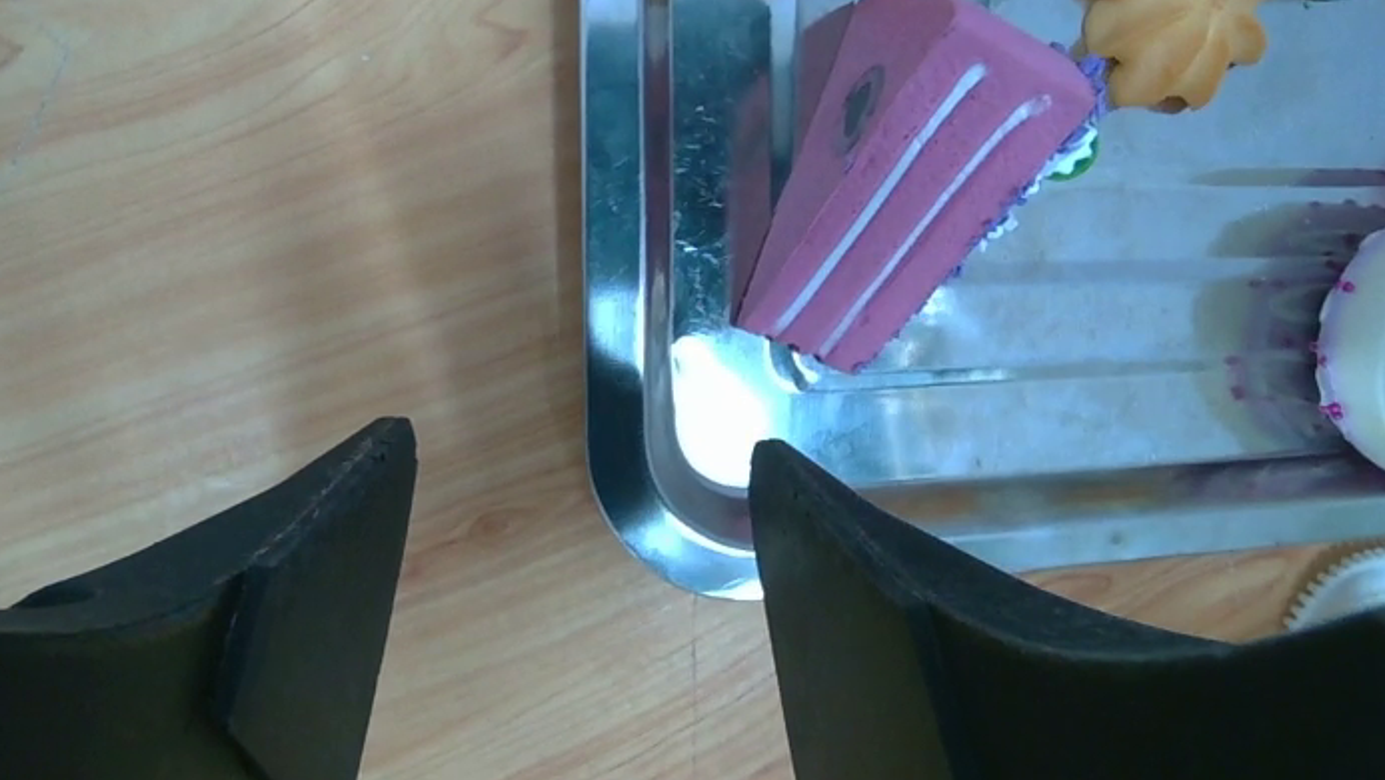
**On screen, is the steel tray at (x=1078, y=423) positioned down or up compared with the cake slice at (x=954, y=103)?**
Down.

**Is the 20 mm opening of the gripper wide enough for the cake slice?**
No.

